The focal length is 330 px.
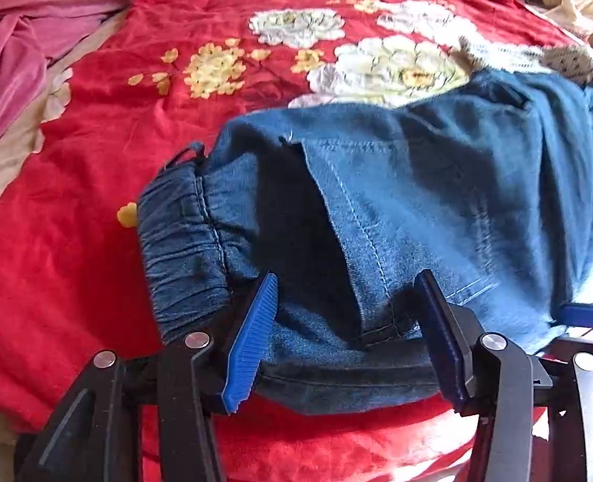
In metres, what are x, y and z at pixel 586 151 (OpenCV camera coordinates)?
(0.232, -0.065, 0.179)

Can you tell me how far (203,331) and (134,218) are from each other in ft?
0.410

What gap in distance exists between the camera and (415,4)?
0.366m

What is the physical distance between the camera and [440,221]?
0.164 metres

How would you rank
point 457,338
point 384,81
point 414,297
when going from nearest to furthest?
point 457,338 < point 414,297 < point 384,81

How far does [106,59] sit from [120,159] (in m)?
0.171

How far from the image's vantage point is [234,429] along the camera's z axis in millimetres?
136

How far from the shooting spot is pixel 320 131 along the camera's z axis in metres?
0.164

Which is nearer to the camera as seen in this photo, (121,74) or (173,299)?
(173,299)

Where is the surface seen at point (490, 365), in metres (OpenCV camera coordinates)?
(0.047, 0.033, 0.068)

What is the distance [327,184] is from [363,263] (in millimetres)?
37

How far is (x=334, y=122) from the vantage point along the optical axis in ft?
0.558

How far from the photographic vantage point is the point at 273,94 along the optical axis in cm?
25.0

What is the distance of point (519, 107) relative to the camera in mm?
190

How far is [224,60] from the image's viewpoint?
0.922 feet

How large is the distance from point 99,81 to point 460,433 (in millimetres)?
416

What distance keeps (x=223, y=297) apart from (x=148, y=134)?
17.6cm

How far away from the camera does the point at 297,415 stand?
13.9cm

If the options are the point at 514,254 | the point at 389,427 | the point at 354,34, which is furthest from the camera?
the point at 354,34

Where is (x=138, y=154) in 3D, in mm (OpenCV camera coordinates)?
(-120, -60, 217)

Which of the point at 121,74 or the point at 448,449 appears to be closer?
the point at 448,449

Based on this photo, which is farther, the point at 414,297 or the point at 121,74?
the point at 121,74

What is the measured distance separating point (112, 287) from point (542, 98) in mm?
356
